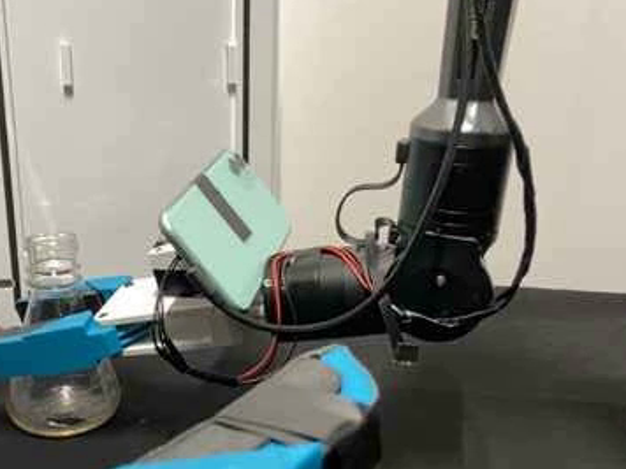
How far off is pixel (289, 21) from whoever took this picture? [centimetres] ~81.8 cm
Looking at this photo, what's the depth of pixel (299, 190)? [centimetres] ~85.5 cm
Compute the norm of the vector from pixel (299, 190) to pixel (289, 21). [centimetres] ~17.1 cm
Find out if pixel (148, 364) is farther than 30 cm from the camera yes
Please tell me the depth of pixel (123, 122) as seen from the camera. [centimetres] ~66.7 cm
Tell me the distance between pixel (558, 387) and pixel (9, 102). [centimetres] ~49.0 cm
